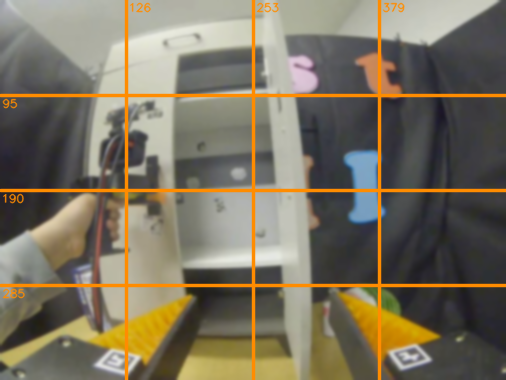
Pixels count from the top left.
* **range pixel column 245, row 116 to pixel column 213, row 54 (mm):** 266
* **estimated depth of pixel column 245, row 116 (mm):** 802
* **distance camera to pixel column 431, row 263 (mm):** 923
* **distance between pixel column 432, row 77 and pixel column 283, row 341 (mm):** 1394
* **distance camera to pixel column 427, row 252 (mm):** 908
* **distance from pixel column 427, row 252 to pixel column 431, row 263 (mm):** 93
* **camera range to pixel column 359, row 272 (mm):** 950
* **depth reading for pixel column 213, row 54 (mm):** 635
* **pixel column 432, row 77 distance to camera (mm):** 849
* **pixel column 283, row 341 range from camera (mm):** 593
